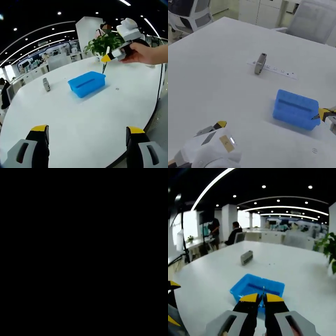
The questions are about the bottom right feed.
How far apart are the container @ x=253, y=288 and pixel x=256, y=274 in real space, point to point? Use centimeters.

10.7cm

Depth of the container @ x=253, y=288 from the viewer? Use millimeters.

291mm

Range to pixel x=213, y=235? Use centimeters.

219.2cm

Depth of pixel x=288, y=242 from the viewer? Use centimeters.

135.1cm

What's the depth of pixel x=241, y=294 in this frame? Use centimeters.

26.2cm

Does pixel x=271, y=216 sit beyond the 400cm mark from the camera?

yes

